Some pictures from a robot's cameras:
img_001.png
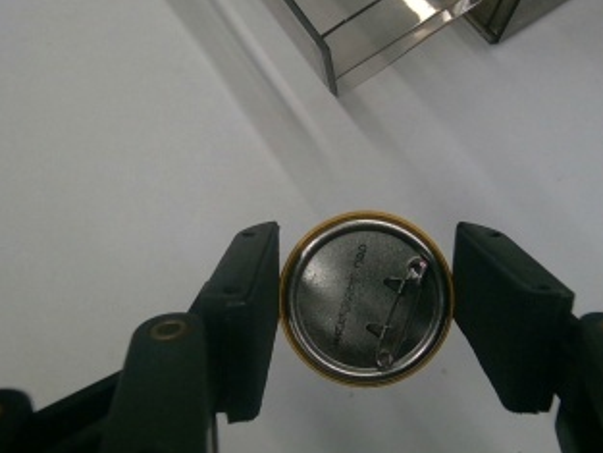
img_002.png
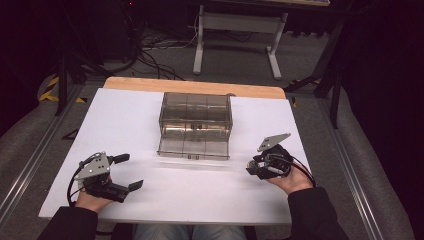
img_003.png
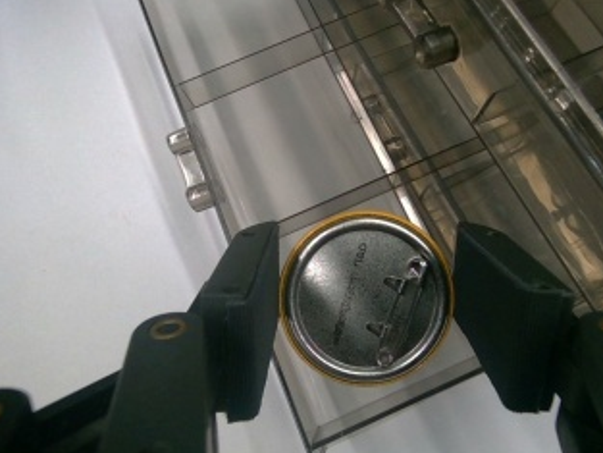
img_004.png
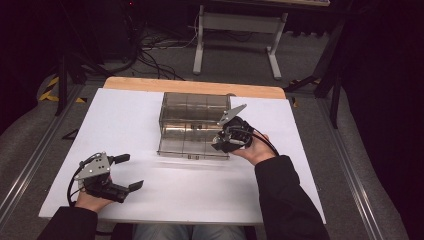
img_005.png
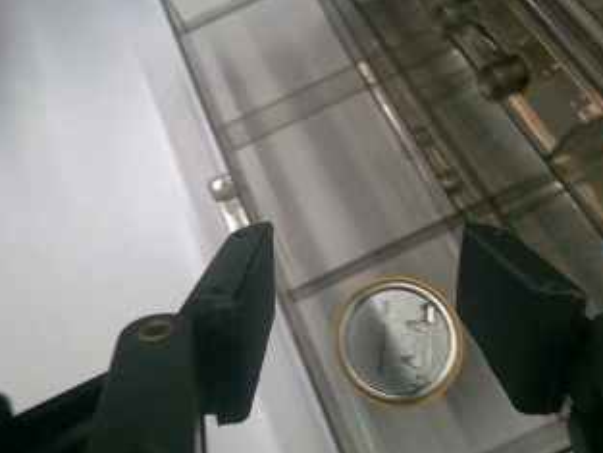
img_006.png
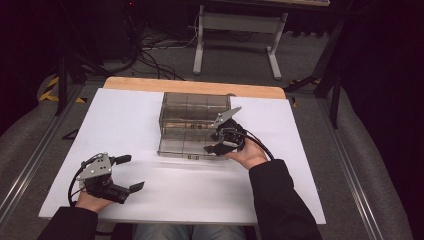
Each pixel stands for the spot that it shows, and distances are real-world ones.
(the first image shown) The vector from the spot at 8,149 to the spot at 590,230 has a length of 25.1 cm.
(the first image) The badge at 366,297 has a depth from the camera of 8.5 cm.
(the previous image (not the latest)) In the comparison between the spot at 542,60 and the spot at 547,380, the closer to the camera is the spot at 547,380.
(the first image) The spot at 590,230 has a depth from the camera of 16.5 cm.
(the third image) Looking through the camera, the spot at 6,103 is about 22.5 cm away.
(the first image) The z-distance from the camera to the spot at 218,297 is 7.0 cm.
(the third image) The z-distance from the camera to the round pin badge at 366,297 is 8.5 cm.
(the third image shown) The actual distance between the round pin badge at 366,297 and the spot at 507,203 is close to 14.5 cm.
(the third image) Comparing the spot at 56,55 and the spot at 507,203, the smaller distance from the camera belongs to the spot at 507,203.
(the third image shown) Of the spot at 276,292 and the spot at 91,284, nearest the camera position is the spot at 276,292.
